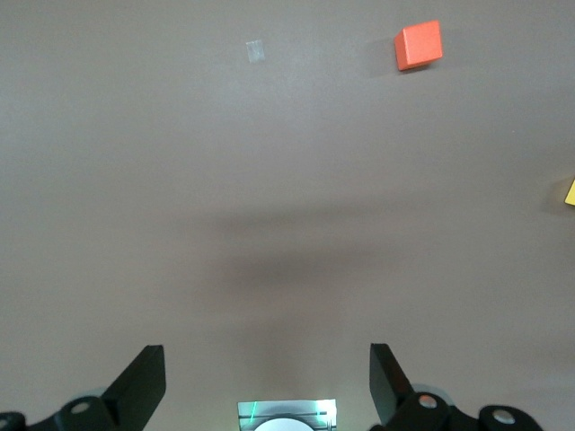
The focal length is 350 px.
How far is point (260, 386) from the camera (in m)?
0.659
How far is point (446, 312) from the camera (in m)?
0.615
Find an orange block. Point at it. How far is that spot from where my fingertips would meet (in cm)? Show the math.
Where the fingertips would meet: pixel (268, 351), depth ≈ 16.4 cm
Orange block: pixel (418, 42), depth ≈ 47.7 cm
Ahead = object depth - fingertip depth = 47.7 - 16.4 = 31.3 cm
Right of the fingertips ≈ 18.7 cm
Down from the fingertips ≈ -30.7 cm
Total distance = √(ahead² + right² + down²) = √(31.3² + 18.7² + (-30.7)²) = 47.7 cm
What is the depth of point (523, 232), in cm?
57.8
